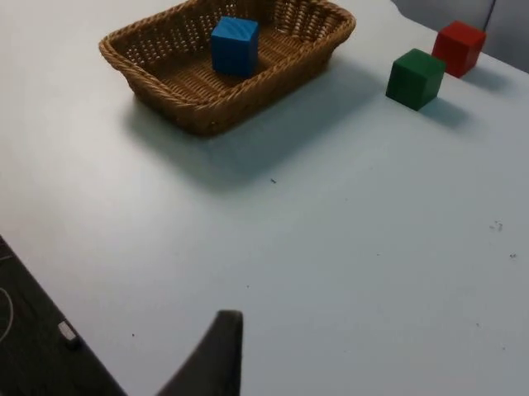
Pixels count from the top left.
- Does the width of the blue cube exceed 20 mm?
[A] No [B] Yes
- B
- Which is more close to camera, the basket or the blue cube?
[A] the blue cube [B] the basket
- B
